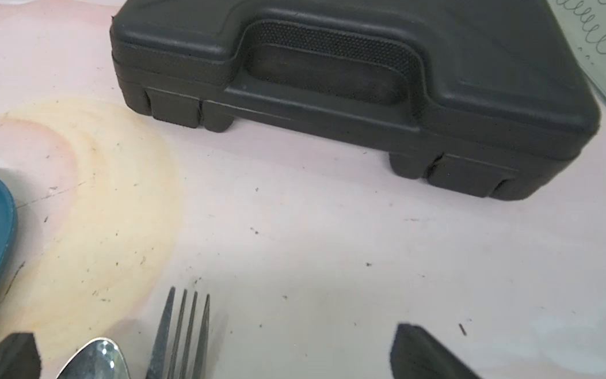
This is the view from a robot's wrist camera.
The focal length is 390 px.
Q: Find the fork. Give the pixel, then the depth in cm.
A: (176,365), 16 cm
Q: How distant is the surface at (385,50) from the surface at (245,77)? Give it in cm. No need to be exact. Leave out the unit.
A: 8
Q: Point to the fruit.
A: no fruit in this image
